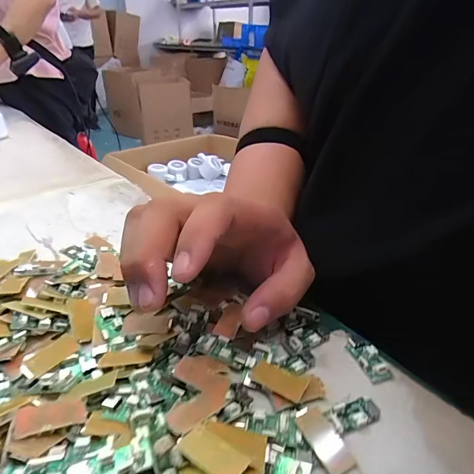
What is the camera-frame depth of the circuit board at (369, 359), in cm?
22.5
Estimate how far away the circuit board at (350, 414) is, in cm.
19.5
